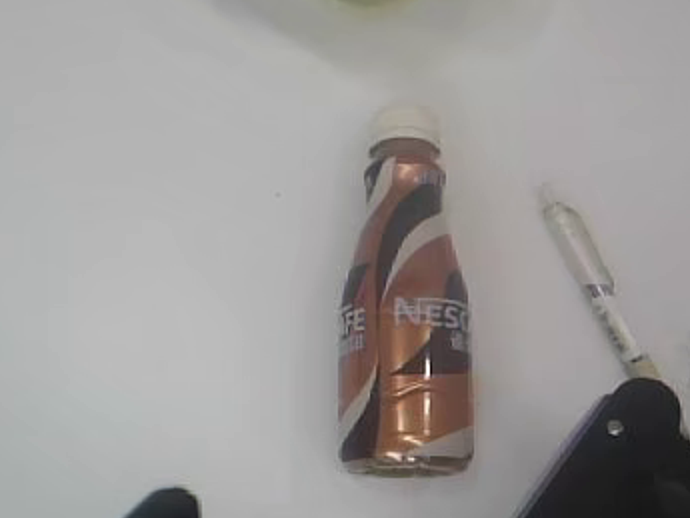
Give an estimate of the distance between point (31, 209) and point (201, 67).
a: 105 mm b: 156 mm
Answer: a: 105 mm
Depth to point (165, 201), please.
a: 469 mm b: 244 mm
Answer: a: 469 mm
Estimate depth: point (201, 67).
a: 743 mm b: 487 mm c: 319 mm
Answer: b: 487 mm
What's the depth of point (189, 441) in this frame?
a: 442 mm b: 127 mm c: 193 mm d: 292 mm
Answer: a: 442 mm
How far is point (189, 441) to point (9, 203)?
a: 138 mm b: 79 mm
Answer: a: 138 mm
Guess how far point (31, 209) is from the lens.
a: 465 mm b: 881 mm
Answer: a: 465 mm
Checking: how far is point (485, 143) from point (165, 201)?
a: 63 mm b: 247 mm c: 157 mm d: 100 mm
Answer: c: 157 mm
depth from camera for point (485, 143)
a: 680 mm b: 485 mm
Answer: b: 485 mm
